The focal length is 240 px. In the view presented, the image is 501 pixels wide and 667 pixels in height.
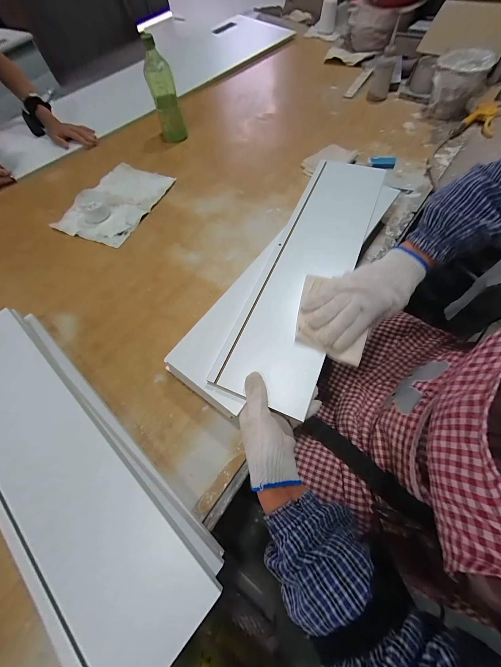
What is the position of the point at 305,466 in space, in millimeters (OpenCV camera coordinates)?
(91, 218, 400)

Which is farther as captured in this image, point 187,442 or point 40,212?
point 40,212

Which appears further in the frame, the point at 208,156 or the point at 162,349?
the point at 208,156

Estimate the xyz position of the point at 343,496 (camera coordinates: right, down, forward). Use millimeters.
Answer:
(138, 243, 364)

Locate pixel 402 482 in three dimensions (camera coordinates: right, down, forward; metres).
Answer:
(0.194, 0.190, 0.311)

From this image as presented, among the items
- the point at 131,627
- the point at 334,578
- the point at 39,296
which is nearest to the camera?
the point at 334,578

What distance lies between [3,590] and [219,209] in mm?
747

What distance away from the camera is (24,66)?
1.173 meters

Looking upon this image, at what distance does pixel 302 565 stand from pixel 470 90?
42.33 inches

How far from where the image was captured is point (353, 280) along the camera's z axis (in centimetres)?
35.8

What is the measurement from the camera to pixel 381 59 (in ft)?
2.481

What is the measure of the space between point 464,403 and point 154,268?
560 mm

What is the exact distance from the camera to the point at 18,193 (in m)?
0.682

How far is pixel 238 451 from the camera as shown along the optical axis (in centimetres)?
36.9

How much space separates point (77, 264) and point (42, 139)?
0.612 meters

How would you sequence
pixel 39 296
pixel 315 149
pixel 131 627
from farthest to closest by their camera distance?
1. pixel 315 149
2. pixel 39 296
3. pixel 131 627

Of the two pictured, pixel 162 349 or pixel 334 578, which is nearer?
pixel 334 578

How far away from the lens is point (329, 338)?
34.1 centimetres

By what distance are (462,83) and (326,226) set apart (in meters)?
0.481

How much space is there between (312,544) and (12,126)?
4.622ft

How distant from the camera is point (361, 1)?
0.908 meters

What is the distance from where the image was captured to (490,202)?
0.285 meters

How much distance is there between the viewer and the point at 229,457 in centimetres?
36.6
